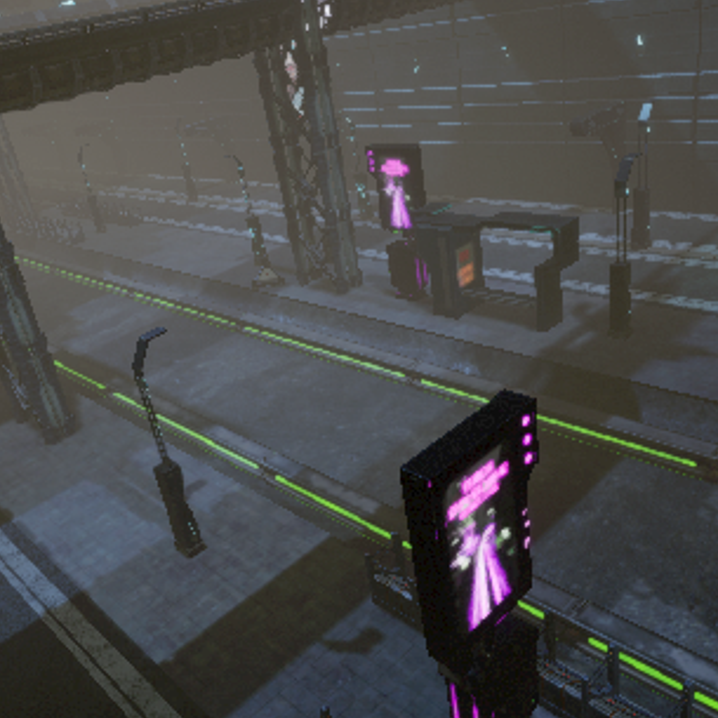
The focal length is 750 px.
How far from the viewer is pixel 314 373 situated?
93.3 feet

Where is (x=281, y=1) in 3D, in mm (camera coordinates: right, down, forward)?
(-2785, -12351, 26035)

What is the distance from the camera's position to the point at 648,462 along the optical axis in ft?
68.0

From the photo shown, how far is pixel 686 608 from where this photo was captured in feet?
53.1

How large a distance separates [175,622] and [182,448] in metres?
8.90

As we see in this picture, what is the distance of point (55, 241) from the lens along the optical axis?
49.3 meters

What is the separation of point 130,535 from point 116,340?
680 inches

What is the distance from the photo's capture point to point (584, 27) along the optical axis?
3445 centimetres

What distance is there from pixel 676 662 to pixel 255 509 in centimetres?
1011

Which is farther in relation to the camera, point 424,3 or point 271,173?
point 271,173

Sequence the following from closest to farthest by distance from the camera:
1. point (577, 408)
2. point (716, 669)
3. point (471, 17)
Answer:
1. point (716, 669)
2. point (577, 408)
3. point (471, 17)

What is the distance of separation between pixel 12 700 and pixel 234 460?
9.90m

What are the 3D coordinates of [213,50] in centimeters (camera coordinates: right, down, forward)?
(-501, -1039, 2521)

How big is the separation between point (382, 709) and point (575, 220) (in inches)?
655

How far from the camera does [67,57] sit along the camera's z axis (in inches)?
858

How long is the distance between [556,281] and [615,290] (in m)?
2.18

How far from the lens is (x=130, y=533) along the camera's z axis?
19.2 metres

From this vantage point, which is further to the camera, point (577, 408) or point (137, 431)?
point (137, 431)

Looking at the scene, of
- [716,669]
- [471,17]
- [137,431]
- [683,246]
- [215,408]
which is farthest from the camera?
[471,17]

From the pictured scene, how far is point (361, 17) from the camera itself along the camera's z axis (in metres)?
29.4

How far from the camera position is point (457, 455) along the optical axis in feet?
31.8

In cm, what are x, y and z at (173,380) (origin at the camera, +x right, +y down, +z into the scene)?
(-757, 86, 2975)

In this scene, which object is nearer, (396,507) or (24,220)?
(396,507)
